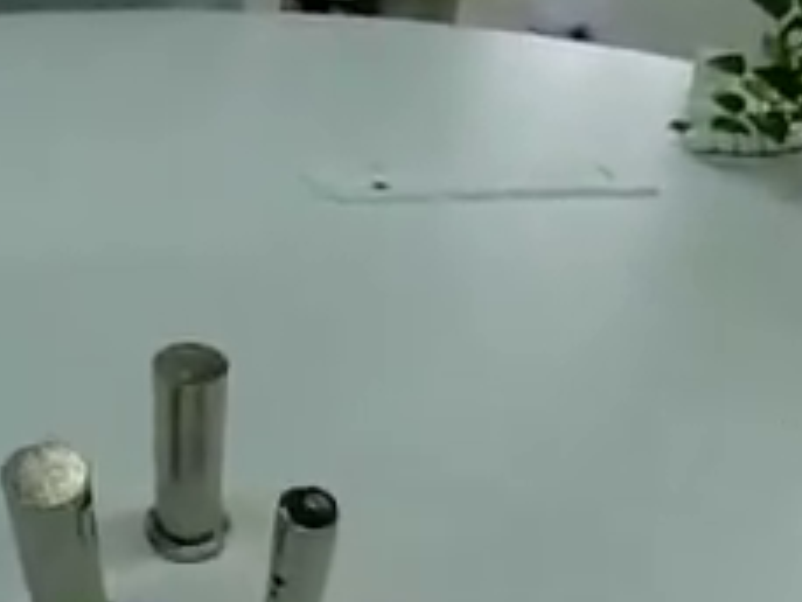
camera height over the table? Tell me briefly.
The camera is at 7.0 inches.
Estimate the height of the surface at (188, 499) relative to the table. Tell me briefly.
It's 0.9 inches up.
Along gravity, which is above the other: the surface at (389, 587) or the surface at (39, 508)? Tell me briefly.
It's the surface at (39, 508).
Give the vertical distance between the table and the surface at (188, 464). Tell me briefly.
Its height is 1.4 inches.
